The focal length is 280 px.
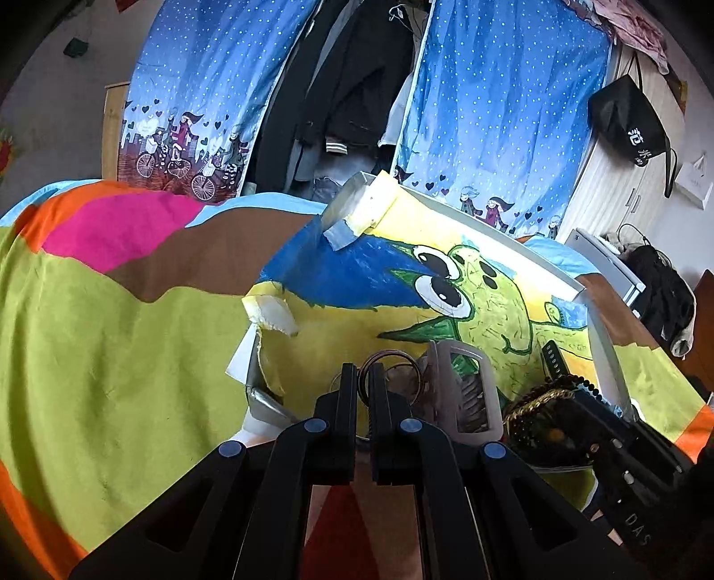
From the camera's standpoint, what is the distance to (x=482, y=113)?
24.61 inches

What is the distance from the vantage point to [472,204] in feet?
2.60

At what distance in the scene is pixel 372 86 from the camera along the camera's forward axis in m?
0.63

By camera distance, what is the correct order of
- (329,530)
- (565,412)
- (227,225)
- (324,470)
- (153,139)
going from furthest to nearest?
(153,139) → (227,225) → (565,412) → (329,530) → (324,470)

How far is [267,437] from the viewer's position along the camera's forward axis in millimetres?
119

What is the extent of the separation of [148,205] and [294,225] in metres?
0.24

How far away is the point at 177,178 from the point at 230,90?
1.192 feet

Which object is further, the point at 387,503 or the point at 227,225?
the point at 227,225

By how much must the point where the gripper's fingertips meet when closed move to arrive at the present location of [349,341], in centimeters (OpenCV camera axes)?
(-0.5, -1.0, 3.5)

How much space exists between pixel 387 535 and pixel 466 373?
103 millimetres

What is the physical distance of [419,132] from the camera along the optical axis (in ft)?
2.16

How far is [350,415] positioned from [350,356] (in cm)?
7.2

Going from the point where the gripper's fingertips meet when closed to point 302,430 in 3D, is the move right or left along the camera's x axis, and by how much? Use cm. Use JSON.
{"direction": "left", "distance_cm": 1.7}

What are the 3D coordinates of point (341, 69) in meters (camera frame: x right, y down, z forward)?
(-0.049, -0.651, 0.565)

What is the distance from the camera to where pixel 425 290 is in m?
0.22

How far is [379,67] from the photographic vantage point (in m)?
0.58

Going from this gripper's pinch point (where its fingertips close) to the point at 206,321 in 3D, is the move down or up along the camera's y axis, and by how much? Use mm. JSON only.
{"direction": "up", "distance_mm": 22}

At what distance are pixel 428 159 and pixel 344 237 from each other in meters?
0.66

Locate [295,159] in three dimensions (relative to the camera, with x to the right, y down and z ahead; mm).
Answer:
(-204, -454, 785)

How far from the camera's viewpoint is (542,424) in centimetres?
14.3

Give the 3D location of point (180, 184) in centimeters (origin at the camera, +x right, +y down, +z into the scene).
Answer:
(-62.4, -40.4, 74.5)

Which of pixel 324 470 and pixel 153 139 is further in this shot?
pixel 153 139

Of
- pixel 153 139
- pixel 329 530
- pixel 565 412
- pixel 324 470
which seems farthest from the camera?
pixel 153 139

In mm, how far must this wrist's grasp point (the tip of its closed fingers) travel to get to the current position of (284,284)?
56

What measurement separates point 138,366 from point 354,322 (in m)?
0.15

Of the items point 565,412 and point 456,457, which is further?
point 565,412

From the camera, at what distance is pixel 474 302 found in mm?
233
